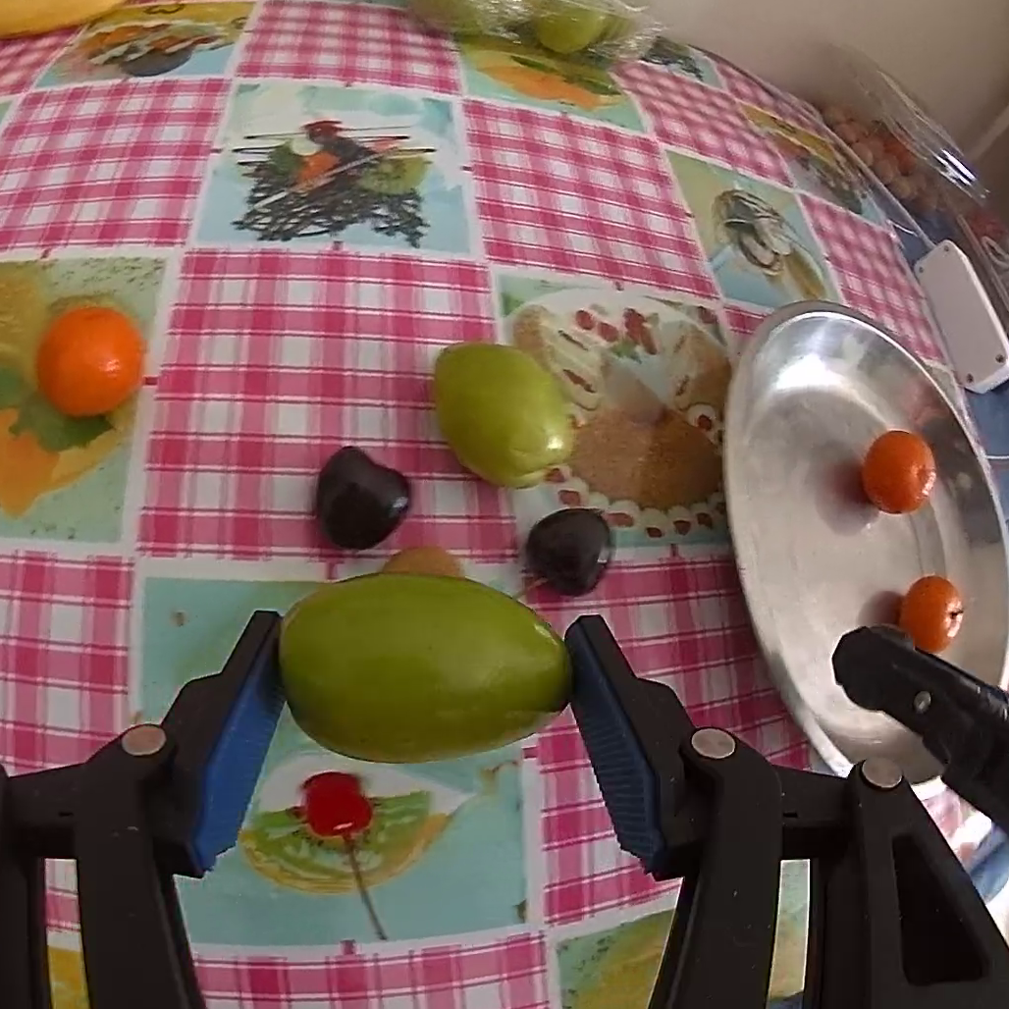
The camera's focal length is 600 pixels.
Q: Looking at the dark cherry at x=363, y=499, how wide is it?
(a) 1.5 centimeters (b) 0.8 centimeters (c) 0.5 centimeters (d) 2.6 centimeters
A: (d)
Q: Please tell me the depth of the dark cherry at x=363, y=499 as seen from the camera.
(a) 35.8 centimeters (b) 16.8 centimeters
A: (b)
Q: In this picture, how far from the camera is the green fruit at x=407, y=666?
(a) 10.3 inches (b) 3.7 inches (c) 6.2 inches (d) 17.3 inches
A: (b)
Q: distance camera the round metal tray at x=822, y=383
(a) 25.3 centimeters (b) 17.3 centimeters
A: (a)
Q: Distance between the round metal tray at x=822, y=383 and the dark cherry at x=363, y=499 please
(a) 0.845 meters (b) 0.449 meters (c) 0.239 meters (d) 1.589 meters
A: (c)
